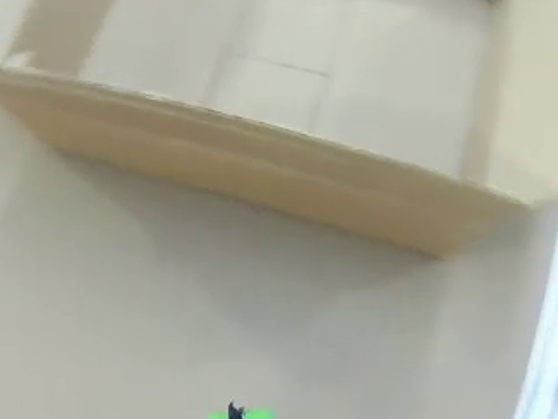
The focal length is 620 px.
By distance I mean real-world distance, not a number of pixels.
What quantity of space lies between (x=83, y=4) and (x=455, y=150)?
34.1 centimetres

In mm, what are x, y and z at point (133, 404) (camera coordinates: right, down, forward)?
(-111, 151, 457)

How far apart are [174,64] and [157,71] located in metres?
0.016

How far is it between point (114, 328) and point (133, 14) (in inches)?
11.36

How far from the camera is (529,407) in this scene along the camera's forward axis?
58.2cm

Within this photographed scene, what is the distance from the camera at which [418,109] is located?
0.513 metres

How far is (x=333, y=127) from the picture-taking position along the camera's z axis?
0.511m

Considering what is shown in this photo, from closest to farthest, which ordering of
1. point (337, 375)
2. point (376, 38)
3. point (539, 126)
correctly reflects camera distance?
point (539, 126)
point (337, 375)
point (376, 38)

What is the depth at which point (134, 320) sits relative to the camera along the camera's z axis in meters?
0.475

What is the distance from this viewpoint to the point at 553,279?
0.617 meters

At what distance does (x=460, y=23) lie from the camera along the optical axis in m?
0.534

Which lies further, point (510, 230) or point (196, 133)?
point (510, 230)

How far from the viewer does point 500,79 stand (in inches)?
17.01

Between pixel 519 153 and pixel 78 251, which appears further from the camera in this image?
pixel 78 251

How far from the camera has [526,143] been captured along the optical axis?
0.366 m

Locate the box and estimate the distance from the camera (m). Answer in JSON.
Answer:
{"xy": [308, 35], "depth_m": 0.536}

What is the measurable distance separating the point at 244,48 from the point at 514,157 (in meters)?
0.261

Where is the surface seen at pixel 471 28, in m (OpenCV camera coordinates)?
(0.176, -0.164, 0.532)
